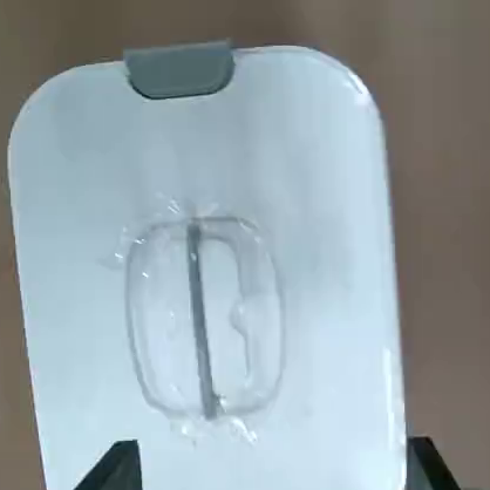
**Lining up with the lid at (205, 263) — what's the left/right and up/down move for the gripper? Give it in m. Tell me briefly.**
Roughly 0.049 m left and 0.053 m up.

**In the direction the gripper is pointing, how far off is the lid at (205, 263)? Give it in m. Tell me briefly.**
0.119 m from the fingertips.

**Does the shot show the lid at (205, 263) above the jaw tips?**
Yes.

